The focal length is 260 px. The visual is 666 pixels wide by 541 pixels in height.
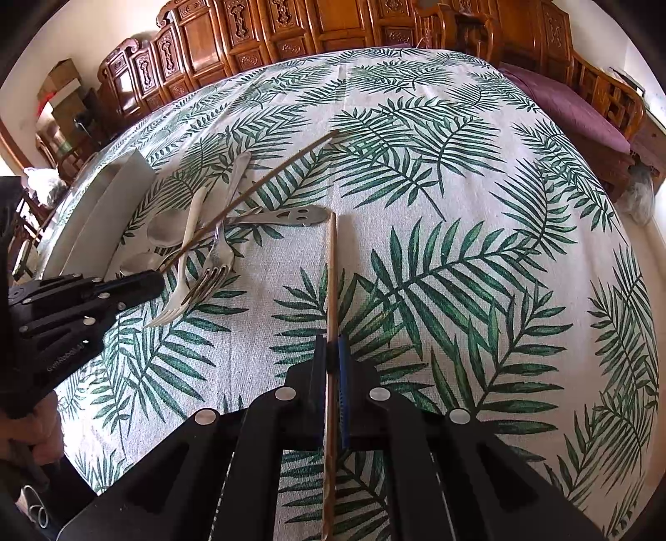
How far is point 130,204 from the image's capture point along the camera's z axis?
0.233m

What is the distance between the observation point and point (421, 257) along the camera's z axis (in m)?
0.146

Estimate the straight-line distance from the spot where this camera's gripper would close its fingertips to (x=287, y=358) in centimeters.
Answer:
2.5

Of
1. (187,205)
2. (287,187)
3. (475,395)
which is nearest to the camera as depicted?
(475,395)

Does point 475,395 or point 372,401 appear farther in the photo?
point 475,395

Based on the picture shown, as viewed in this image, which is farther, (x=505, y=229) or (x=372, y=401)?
(x=505, y=229)

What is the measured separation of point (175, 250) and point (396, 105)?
277 mm

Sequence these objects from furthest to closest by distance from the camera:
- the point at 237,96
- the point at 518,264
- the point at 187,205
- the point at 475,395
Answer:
the point at 237,96, the point at 187,205, the point at 518,264, the point at 475,395

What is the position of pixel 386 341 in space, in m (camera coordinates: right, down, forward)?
(0.028, 0.031, 0.128)

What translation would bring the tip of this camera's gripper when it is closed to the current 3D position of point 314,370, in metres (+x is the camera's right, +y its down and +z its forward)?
(-0.008, -0.002, -0.035)

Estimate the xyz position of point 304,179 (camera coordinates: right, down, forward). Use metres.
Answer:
(-0.022, -0.082, 0.196)

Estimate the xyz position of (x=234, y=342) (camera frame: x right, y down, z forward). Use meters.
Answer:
(-0.058, 0.037, 0.142)

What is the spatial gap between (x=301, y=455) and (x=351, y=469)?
0.026m

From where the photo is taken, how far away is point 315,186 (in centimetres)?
19.0

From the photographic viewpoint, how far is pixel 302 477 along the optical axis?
0.331ft

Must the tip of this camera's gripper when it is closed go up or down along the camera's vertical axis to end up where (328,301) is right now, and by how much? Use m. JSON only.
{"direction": "up", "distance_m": 0.025}

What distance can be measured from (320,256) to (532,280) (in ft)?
0.449

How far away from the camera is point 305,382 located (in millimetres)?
88

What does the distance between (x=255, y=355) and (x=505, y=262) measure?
0.159 m

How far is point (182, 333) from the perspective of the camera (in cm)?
15.1

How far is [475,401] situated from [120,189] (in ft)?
1.249

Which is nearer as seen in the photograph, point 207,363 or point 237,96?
point 207,363

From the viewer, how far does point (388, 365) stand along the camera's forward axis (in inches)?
4.79

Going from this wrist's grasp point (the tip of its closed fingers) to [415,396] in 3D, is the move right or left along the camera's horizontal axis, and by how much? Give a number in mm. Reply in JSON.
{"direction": "right", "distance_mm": 40}

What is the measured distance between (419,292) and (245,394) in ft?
0.367

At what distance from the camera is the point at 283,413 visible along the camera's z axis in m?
0.072

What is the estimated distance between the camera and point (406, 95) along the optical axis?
0.824ft
